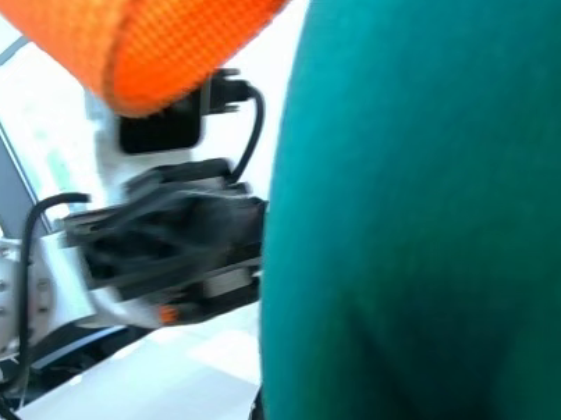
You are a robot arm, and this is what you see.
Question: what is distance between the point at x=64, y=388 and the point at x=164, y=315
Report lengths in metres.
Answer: 0.652 m

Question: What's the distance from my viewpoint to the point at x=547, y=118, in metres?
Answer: 0.053 m

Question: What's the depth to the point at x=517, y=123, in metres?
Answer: 0.054 m

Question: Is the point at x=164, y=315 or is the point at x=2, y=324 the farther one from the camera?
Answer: the point at x=2, y=324

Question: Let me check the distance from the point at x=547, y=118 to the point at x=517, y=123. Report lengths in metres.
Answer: 0.003 m

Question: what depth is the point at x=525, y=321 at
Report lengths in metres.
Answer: 0.054 m

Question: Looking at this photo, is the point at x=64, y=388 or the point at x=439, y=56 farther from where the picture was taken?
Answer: the point at x=64, y=388

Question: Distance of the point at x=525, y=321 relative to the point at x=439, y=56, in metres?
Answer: 0.029 m

